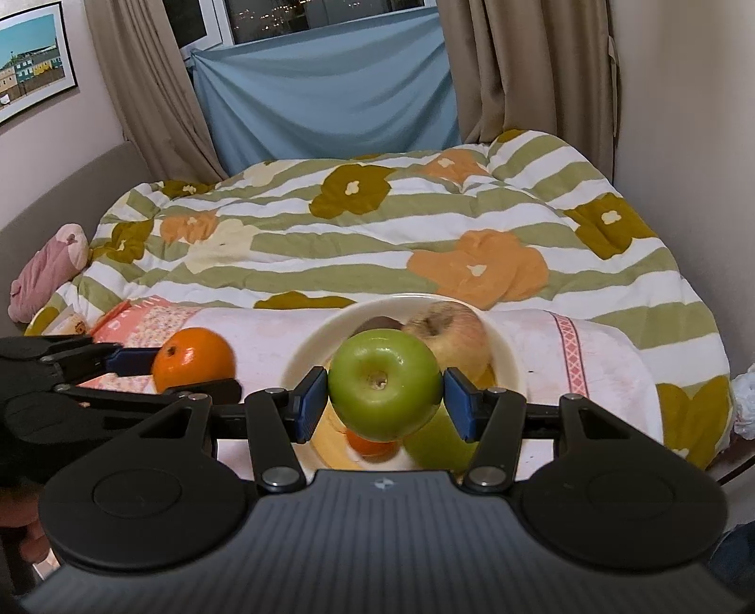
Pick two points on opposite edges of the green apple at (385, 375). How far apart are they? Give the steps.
Real size ≈ 4.4 cm
Edges: (385, 329), (385, 441)
Size in the image = 441 - 329 = 112 px
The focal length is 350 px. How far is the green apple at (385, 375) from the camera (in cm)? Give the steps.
Distance = focal length · real size / size in the image = 350 · 4.4 / 112 = 13.8 cm
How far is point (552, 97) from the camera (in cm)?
99.0
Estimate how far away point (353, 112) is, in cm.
136.9
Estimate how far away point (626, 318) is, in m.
0.48
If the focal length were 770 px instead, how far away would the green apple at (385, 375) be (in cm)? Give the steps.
Distance = focal length · real size / size in the image = 770 · 4.4 / 112 = 30.3 cm
